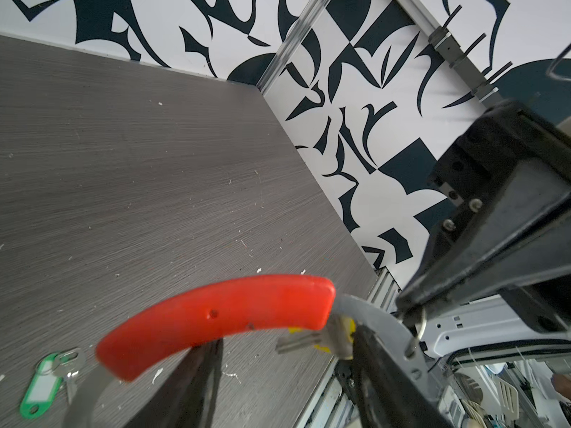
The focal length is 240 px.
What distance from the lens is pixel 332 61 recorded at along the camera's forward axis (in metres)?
0.721

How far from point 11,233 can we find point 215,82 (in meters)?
0.563

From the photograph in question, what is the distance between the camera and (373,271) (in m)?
0.725

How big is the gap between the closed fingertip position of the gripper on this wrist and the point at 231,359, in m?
0.312

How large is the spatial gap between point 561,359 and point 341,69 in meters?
0.873

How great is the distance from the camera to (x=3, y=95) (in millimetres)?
327

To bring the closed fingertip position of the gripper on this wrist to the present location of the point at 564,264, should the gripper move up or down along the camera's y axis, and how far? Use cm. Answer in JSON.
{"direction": "up", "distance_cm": 3.0}

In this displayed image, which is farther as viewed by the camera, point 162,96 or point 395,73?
point 395,73

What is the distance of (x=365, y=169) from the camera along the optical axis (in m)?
0.742

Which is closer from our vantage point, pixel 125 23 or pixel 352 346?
pixel 352 346

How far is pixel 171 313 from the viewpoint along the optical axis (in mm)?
78

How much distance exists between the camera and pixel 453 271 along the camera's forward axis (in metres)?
0.094

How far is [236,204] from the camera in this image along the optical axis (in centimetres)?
50.8

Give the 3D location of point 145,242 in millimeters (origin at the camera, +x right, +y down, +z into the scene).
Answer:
(-208, 39, 357)

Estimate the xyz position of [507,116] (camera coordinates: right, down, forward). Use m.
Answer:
(0.104, -0.043, 0.110)

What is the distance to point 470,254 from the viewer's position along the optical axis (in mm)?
95

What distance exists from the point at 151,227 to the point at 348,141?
1.980 feet

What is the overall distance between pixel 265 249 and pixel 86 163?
326 mm

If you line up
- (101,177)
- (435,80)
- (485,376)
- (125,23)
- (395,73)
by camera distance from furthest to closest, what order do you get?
(485,376)
(395,73)
(435,80)
(125,23)
(101,177)

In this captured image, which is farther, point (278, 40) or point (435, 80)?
point (278, 40)

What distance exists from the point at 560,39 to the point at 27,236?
0.930 meters

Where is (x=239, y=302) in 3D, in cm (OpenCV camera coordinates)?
(-1.5, 2.7, 7.9)

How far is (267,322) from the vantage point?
0.081 meters

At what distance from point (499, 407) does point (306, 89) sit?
1031mm

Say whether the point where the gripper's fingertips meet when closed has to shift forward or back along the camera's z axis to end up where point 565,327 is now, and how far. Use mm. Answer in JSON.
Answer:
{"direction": "forward", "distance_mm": 22}

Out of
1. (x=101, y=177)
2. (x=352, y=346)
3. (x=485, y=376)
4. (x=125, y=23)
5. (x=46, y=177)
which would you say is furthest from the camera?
(x=485, y=376)

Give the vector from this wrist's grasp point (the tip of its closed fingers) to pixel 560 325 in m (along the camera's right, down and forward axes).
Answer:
(0.136, 0.004, 0.023)
